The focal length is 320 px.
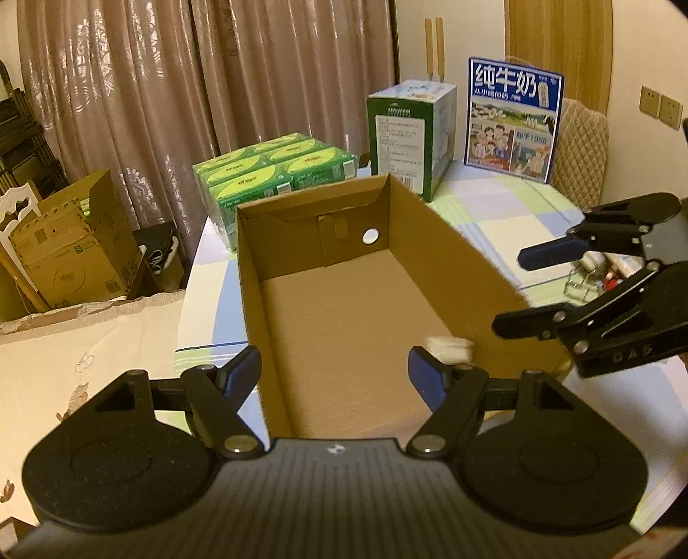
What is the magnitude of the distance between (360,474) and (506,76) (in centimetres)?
77.7

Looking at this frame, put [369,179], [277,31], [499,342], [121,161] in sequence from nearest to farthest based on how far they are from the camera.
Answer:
1. [499,342]
2. [369,179]
3. [277,31]
4. [121,161]

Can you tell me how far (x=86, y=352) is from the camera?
714 millimetres

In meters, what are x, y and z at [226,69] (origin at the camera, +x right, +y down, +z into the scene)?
(-0.482, -0.894, 1.146)

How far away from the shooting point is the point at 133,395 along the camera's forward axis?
0.255 ft

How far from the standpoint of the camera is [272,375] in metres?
0.30

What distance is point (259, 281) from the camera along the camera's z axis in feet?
1.52

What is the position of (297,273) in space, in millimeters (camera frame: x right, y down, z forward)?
(-58, 2, 472)

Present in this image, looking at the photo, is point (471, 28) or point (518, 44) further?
point (471, 28)

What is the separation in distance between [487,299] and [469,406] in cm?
23.2

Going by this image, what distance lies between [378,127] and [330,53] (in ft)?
3.13

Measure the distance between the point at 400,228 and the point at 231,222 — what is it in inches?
10.38

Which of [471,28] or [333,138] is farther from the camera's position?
[333,138]

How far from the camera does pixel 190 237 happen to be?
164.7 cm

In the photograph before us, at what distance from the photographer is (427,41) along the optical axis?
0.90 metres

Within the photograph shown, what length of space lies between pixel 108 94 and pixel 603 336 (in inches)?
69.28

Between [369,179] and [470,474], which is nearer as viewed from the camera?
[470,474]

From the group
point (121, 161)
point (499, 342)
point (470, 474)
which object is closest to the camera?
point (470, 474)

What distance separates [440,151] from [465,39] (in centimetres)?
50.1

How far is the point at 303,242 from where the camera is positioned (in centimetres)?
44.3

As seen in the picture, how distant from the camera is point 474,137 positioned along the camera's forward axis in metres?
0.68

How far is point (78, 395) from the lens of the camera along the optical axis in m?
0.60

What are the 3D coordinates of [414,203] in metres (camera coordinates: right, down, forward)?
(0.094, -0.083, 0.373)
